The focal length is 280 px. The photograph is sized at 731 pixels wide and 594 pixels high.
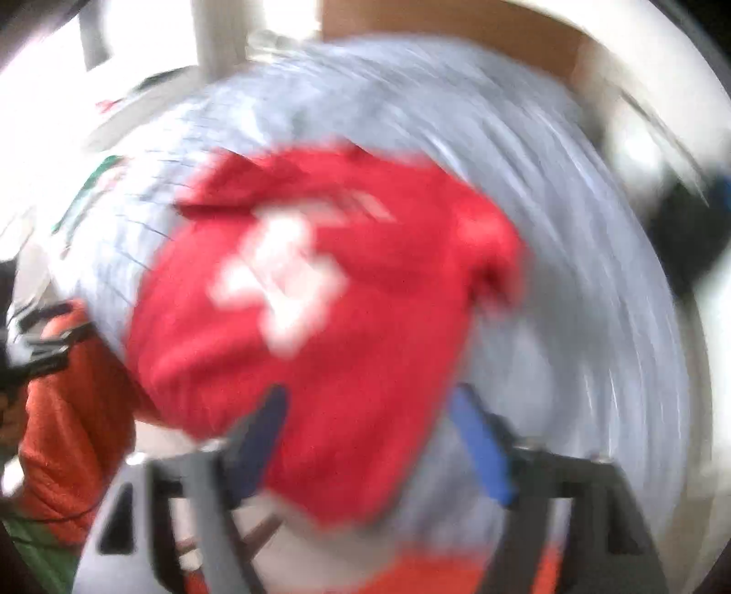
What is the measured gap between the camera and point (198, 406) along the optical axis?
231mm

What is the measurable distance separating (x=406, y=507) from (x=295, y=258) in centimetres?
25.8

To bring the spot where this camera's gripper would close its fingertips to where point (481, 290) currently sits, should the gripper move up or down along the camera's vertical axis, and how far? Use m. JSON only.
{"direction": "up", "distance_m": 0.060}

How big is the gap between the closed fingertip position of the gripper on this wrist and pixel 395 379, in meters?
0.101

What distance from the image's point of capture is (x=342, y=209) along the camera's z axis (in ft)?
1.053

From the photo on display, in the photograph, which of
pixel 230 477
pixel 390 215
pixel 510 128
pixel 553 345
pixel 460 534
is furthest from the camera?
pixel 510 128

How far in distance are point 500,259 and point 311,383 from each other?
19.7 cm

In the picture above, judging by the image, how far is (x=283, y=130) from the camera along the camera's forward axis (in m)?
0.457

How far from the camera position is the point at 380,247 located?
0.288 m

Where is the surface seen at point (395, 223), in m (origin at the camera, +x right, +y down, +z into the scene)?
(0.032, -0.103, 0.308)

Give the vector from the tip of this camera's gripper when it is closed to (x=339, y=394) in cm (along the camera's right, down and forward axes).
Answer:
(-2.4, 3.0, 9.5)

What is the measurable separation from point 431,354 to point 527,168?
432 millimetres

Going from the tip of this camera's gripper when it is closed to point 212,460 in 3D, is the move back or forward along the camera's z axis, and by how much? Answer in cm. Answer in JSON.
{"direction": "back", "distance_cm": 6.6}

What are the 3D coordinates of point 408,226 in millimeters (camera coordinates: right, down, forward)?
(46, -99, 306)

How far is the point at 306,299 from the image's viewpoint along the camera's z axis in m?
0.255

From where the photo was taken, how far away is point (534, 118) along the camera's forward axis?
636 mm

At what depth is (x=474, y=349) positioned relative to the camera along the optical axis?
0.788 ft

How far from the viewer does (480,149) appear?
0.437 m

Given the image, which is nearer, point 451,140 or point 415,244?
point 415,244

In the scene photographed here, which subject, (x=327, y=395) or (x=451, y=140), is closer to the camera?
(x=327, y=395)

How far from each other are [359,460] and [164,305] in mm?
266

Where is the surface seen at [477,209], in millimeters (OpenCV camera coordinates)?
(140, -133, 323)

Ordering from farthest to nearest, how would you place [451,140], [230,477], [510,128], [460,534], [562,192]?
[510,128], [451,140], [562,192], [460,534], [230,477]

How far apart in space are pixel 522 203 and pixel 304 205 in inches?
12.48

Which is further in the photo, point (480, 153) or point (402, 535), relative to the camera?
point (480, 153)

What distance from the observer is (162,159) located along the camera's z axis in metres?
0.442

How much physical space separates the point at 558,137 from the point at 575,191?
36.5 centimetres
